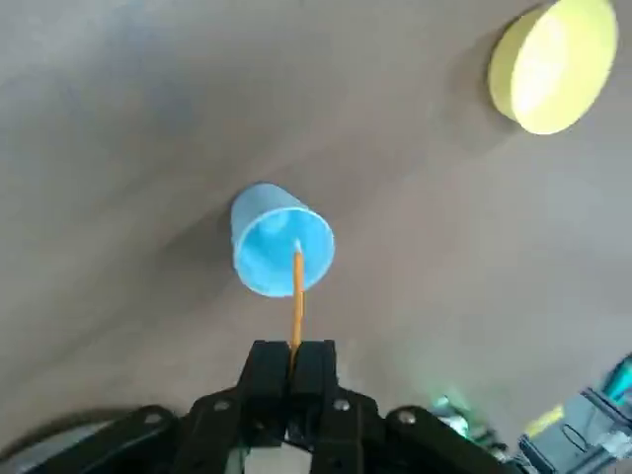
1. Which of the round yellow cup near (554, 56) or the blue cup near (267, 234) sits with a smaller gap to the image's upper border?
the round yellow cup
2. Which one, the blue cup near (267, 234) or the round yellow cup near (554, 56), is not the rightmost of the two?
the blue cup
3. If the image were rotated by 180 degrees, would the round yellow cup near (554, 56) lie to the right or left of the blue cup near (267, 234)?
left
